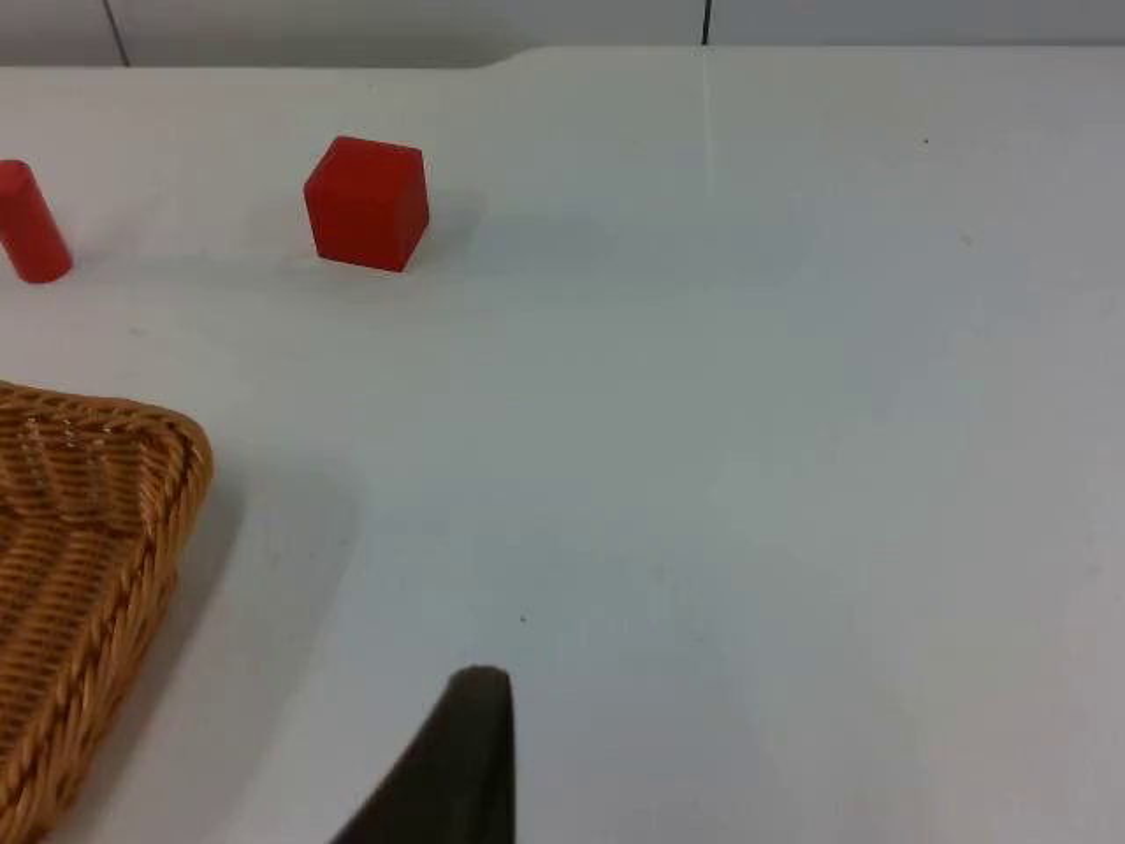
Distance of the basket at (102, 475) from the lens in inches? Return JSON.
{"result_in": 17.8}

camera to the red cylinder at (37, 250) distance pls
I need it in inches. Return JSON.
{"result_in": 22.6}

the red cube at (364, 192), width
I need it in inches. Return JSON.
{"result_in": 2.8}

